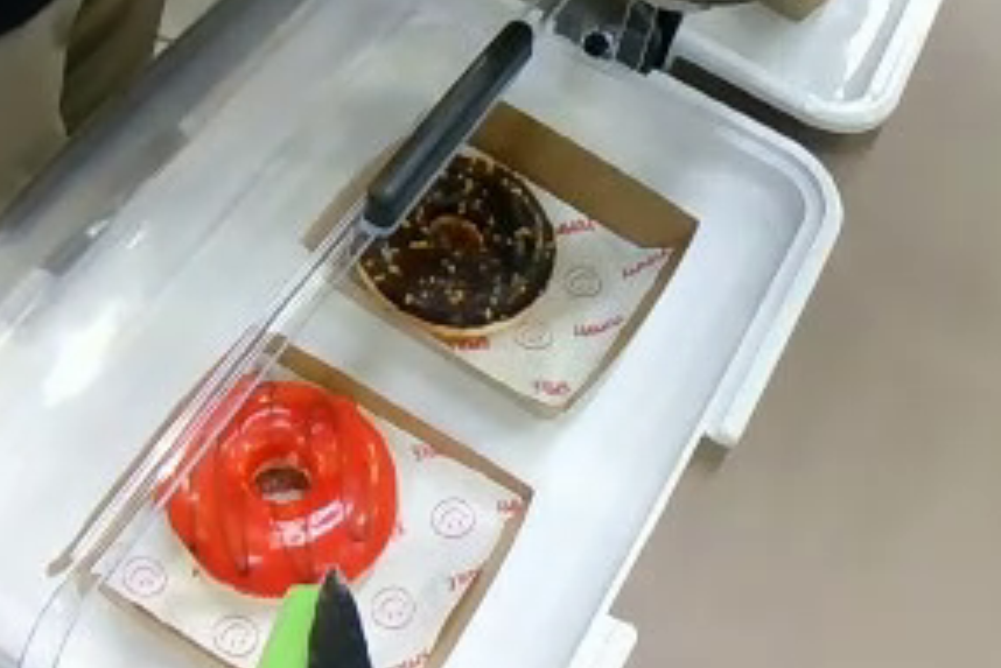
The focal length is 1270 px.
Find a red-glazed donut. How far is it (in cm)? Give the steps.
Pixel: (285, 505)
Edges: (208, 446), (380, 547)
Span in the image = √((380 - 208)² + (547 - 446)²) = 199 px
Real span ≈ 7.9 cm
Depth = focal length · real span / span in the image = 1270 · 7.9 / 199 = 50.4 cm
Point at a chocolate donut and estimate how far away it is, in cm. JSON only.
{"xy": [470, 253], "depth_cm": 57.2}
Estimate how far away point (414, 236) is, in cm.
57.0
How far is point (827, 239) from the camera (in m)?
0.63
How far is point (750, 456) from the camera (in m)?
0.57
